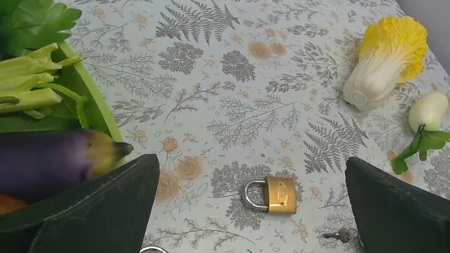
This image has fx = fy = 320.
**If this shot were displayed unmirrored, unlike a selfie preview, is the eggplant at [49, 162] on the left or right of the key at [342, 235]?**
Left.

**Which of the eggplant at [49, 162] or the key at [342, 235] does not have the other one to its left, from the camera's view?**
The eggplant.

**Reading the picture as a north-up map, is the eggplant at [49, 162] further south than the key at [342, 235]?**
No.

